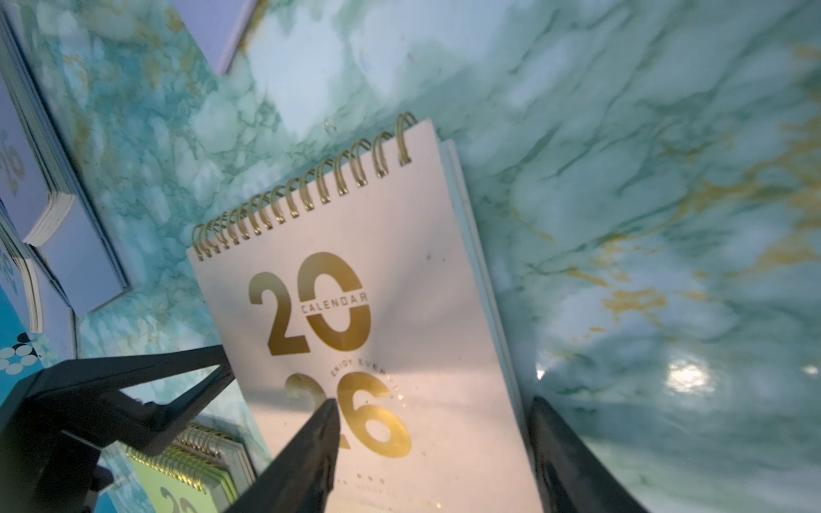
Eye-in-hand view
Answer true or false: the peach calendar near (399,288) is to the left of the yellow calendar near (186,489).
False
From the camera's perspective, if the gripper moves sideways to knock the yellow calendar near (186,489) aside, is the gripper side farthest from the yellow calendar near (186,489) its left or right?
Right
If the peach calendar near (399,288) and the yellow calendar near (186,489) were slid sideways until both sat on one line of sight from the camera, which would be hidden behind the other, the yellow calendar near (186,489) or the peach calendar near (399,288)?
The yellow calendar
